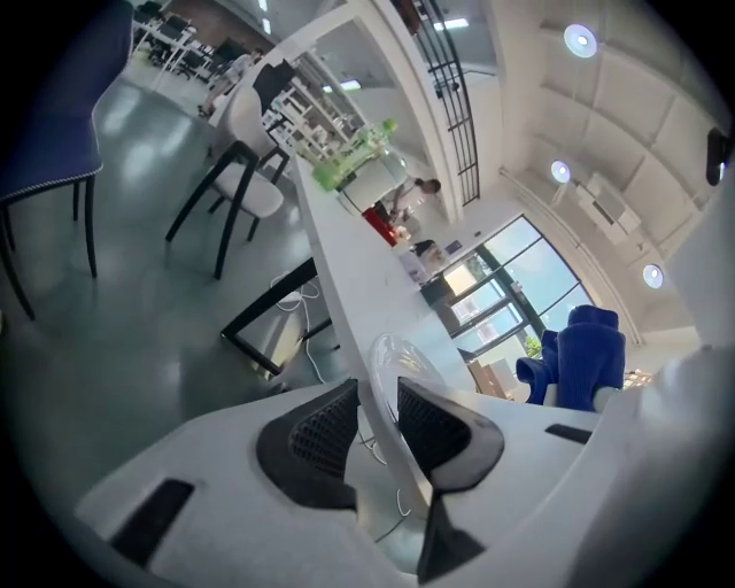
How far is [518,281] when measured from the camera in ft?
12.81

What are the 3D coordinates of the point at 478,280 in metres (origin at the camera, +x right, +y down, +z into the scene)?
(2.930, -0.376, 4.447)

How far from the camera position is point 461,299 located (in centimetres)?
457.3

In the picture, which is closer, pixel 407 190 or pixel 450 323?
pixel 450 323

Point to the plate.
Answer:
(405, 356)

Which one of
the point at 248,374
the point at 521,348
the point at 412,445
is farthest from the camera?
the point at 521,348

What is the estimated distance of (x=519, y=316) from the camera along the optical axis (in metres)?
3.76

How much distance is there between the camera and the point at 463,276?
4.67 m

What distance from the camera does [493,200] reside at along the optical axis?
4.37 meters

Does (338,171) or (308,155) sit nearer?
(338,171)

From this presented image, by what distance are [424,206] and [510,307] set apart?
411.8cm

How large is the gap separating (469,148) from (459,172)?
654 millimetres

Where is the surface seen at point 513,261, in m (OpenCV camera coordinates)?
(3.912, -0.921, 4.049)

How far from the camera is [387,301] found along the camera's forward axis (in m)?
0.27

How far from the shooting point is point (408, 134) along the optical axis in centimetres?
314.5

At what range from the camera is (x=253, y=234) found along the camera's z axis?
103.0 centimetres

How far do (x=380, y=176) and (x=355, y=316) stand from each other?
0.37m

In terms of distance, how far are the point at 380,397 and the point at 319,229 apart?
0.19 metres
